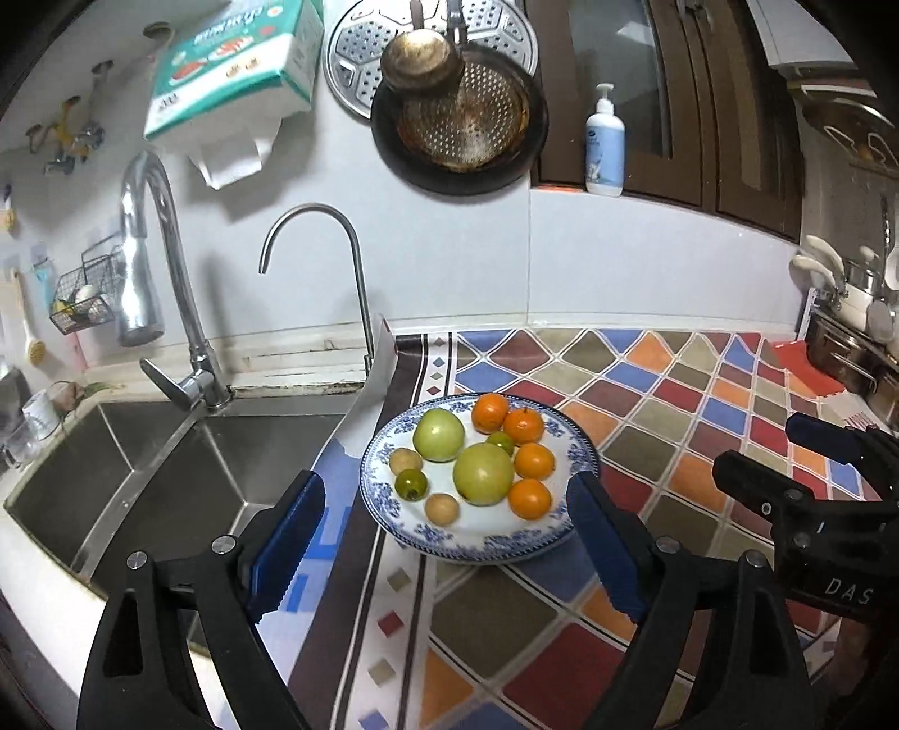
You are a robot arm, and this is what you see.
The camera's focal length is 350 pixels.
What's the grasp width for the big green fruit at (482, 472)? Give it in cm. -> ~4.8cm
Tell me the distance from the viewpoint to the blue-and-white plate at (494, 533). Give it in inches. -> ~9.6in
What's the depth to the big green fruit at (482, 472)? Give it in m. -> ~0.258m
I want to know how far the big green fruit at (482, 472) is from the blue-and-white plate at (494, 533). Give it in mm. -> ~49mm
